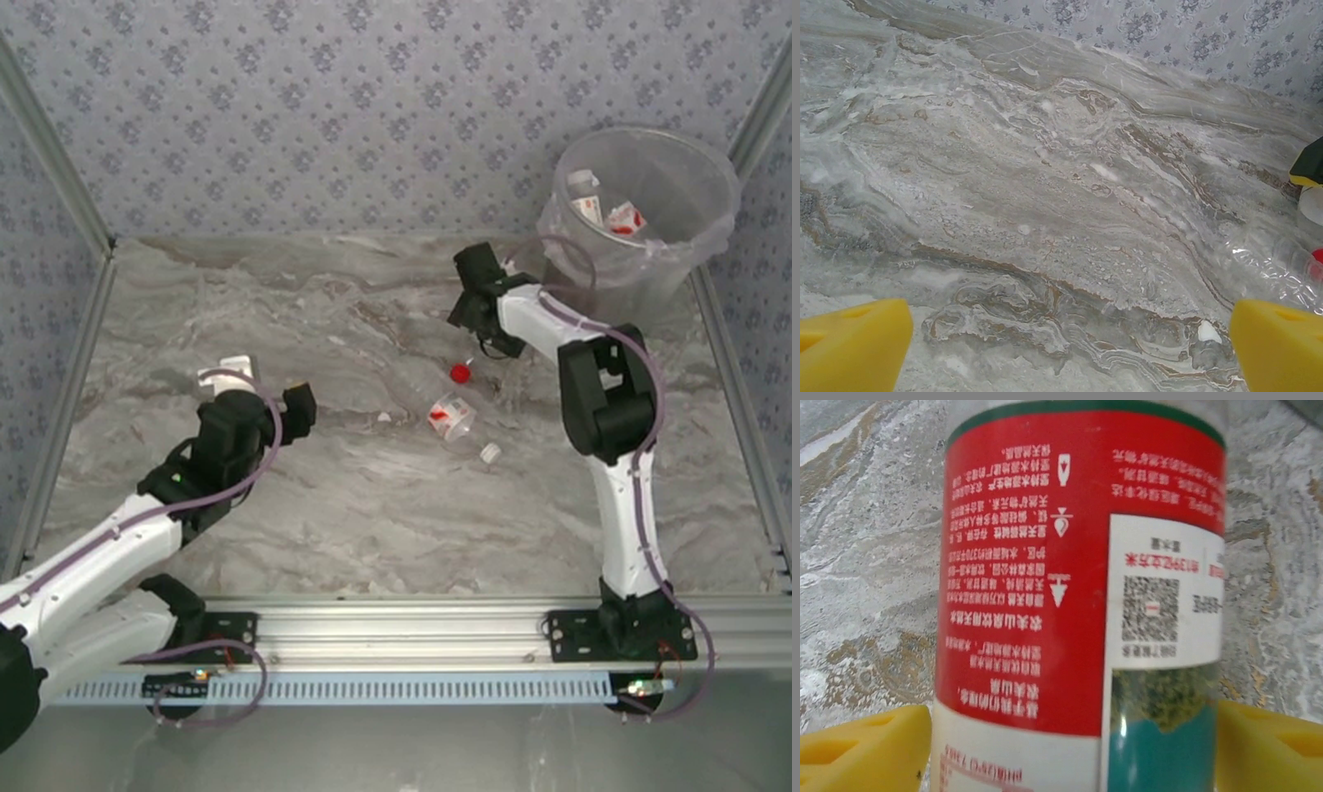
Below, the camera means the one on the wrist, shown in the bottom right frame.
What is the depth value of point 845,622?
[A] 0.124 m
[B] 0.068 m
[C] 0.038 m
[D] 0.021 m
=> [A] 0.124 m
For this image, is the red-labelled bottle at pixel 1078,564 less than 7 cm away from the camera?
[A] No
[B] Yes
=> [B] Yes
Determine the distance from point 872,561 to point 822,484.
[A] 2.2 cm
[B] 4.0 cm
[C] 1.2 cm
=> [B] 4.0 cm
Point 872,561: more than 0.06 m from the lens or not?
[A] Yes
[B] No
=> [A] Yes
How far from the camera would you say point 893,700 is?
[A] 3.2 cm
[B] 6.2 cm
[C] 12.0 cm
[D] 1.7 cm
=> [C] 12.0 cm
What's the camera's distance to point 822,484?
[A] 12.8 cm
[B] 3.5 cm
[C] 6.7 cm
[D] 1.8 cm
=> [A] 12.8 cm
